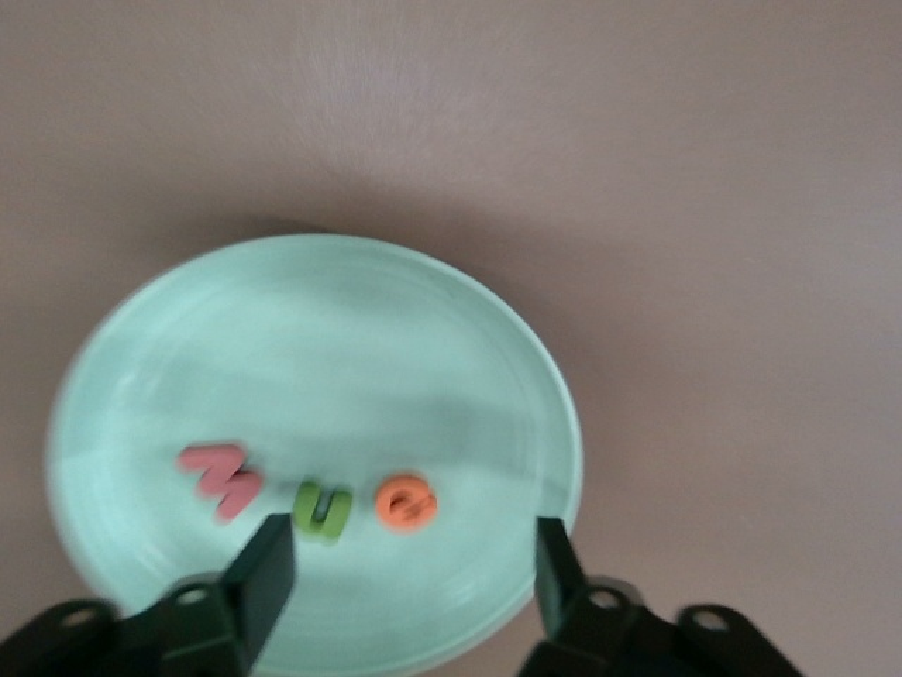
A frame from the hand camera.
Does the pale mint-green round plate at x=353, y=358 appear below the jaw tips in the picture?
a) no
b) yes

a)

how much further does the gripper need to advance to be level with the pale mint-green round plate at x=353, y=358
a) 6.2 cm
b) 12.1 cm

a)

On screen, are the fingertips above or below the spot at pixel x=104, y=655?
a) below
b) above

b)

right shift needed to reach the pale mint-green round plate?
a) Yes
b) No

b)

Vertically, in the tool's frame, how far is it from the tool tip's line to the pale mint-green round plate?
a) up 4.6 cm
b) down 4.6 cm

a)

